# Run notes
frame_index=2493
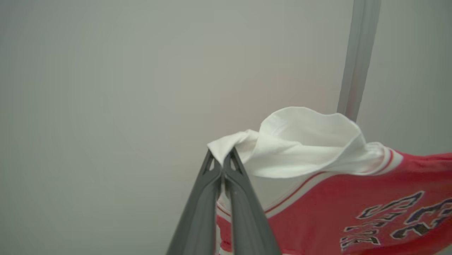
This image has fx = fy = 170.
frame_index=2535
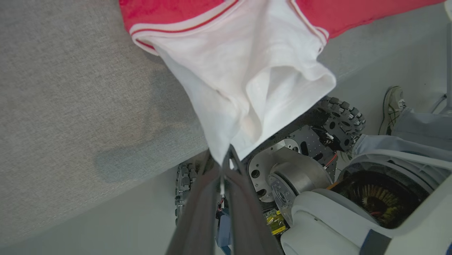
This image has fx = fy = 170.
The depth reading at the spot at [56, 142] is 15.3 cm.
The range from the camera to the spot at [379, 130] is 86.1 cm.
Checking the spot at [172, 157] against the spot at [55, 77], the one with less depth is the spot at [55, 77].
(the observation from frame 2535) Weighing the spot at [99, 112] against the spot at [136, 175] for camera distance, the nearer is the spot at [99, 112].
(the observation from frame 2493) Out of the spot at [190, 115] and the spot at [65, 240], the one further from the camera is the spot at [65, 240].
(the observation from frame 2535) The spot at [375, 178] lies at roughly 27.7 cm from the camera.
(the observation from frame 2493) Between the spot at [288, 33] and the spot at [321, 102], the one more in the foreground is the spot at [288, 33].
